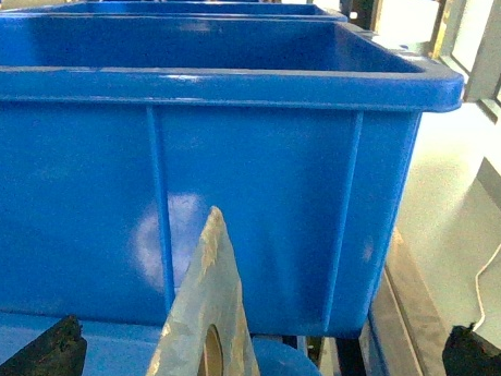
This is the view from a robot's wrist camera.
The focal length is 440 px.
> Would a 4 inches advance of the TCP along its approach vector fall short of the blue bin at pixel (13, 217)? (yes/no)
yes
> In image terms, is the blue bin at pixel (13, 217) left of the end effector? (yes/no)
yes
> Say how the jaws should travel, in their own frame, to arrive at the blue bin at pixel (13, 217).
5.2 inches left, 1.9 inches down and 5.6 inches forward
